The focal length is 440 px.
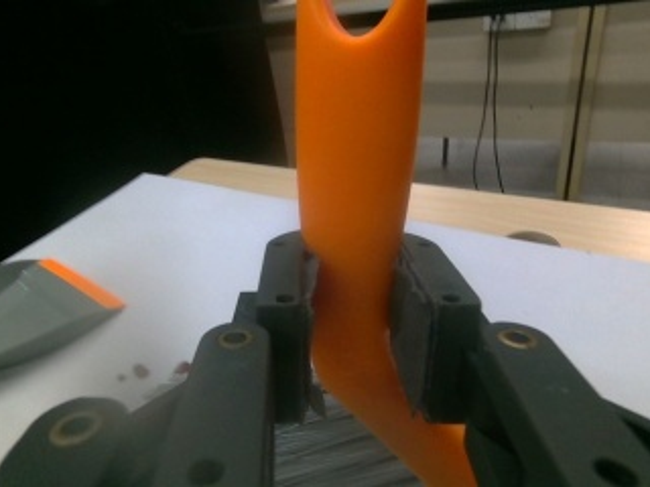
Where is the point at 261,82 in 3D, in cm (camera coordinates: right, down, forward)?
(-20.2, -50.8, 137.8)

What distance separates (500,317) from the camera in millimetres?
321

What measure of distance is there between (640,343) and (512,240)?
0.13 m

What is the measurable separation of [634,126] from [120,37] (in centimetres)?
136.5

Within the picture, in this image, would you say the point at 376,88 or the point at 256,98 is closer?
the point at 376,88

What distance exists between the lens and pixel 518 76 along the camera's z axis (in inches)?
50.86

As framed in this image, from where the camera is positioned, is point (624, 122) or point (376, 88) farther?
point (624, 122)

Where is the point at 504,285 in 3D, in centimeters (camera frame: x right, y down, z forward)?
(13.8, 3.2, 34.6)

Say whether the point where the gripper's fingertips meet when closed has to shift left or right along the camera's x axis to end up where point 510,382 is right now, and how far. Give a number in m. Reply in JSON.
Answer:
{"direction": "right", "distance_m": 0.020}

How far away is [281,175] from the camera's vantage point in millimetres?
615

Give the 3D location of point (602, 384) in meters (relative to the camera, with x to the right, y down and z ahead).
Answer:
(0.164, 0.084, 0.267)

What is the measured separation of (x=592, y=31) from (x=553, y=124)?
10.36 inches

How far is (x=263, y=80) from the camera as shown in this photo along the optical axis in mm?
1383

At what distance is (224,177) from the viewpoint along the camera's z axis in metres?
0.65

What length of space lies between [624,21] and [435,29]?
0.47 metres

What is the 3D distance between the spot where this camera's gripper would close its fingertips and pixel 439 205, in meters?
0.39

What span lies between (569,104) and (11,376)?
56.33 inches

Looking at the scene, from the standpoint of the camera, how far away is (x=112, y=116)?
1014mm

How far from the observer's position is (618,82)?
1.21 metres

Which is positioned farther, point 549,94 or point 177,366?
point 549,94

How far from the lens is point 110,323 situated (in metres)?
0.40

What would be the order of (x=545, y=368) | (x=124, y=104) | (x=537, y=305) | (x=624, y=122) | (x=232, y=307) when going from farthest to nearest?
(x=624, y=122)
(x=124, y=104)
(x=232, y=307)
(x=537, y=305)
(x=545, y=368)

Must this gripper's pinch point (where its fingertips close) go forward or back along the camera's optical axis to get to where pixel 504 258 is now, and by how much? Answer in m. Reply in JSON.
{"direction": "forward", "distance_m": 0.257}

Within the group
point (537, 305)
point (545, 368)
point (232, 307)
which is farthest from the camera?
point (232, 307)

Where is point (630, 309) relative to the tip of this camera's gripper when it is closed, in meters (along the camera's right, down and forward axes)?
(0.203, 0.039, 0.193)

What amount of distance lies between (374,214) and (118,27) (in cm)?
114.7

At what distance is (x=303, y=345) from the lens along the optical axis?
0.242 feet
